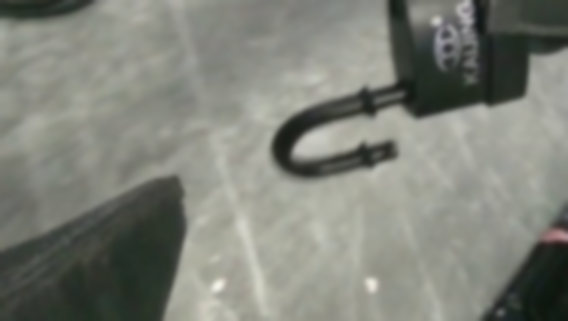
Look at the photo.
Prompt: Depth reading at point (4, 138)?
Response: 39.4 cm

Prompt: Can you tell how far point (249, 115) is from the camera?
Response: 47.7 cm

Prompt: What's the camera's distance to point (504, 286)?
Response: 53.1 cm

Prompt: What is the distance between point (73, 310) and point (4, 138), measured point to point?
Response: 30.6 cm

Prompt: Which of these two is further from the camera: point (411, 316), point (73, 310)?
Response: point (411, 316)

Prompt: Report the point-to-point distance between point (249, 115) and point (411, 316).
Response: 17.0 cm

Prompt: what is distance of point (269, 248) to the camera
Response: 44.4 cm

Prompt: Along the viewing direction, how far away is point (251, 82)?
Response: 48.7 cm

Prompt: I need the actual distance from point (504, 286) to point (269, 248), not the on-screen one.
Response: 19.9 cm

